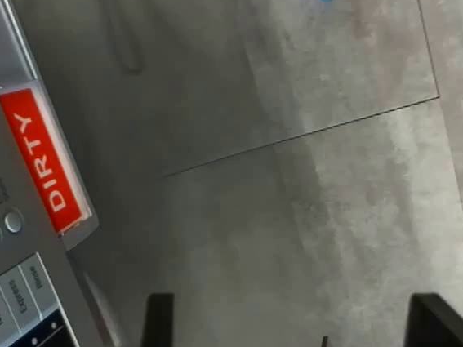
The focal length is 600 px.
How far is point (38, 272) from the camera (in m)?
0.28
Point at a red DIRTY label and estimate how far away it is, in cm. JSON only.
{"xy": [20, 106], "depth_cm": 31.0}
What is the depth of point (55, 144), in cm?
33.1
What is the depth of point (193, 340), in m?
1.09
